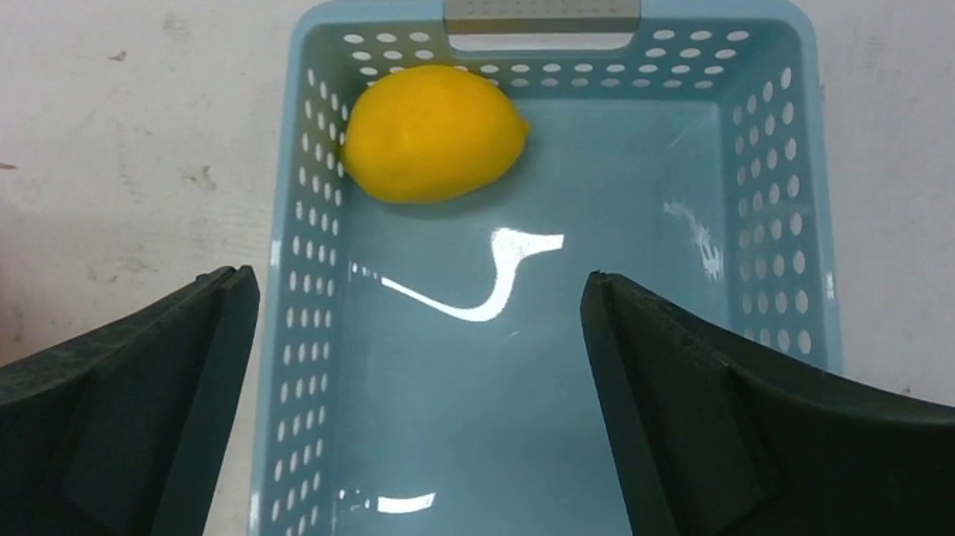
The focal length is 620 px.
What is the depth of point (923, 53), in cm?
31.0
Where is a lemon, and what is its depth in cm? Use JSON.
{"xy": [436, 125], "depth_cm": 26.9}
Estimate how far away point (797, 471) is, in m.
0.065
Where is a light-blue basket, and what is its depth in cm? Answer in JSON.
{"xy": [432, 443], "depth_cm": 30.1}
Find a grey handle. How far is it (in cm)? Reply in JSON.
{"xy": [485, 14], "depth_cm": 25.2}
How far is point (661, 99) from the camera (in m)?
0.316
